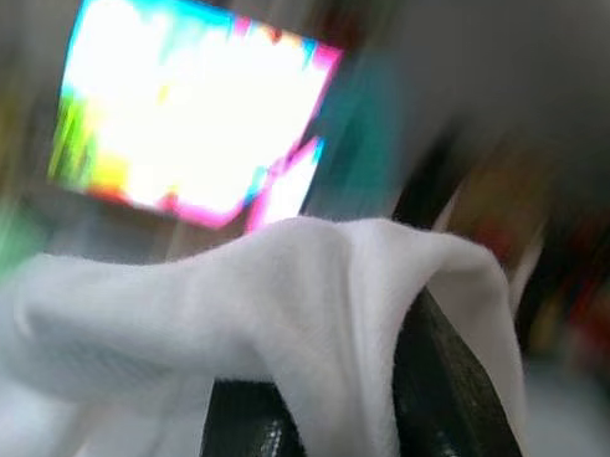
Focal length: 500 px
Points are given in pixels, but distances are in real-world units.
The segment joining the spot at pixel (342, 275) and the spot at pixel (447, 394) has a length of 2 cm.
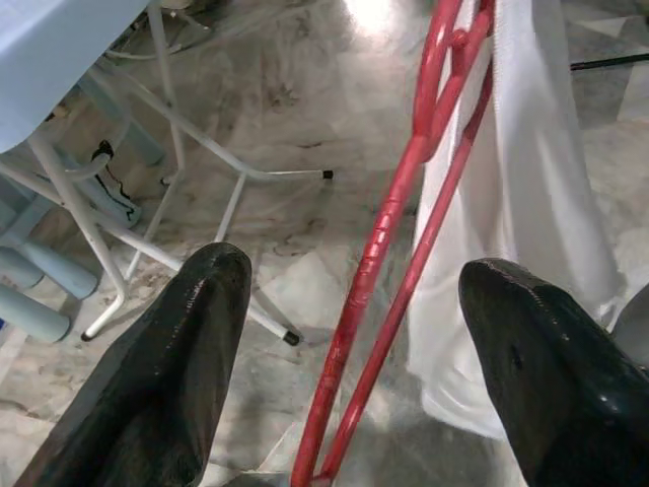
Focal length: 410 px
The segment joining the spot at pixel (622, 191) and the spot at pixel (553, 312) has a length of 109 cm.
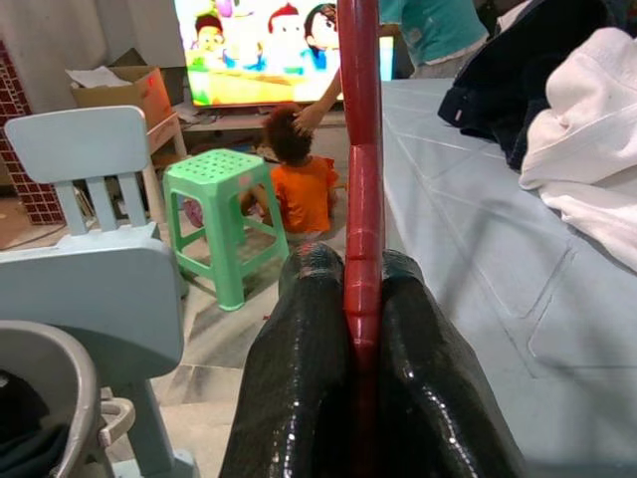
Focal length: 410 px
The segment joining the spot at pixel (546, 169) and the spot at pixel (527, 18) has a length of 18 cm.
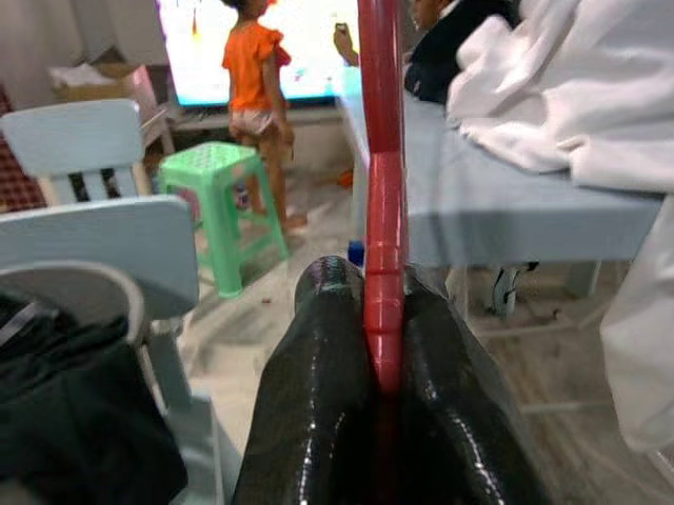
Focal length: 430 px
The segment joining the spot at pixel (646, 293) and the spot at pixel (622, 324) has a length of 4 cm.
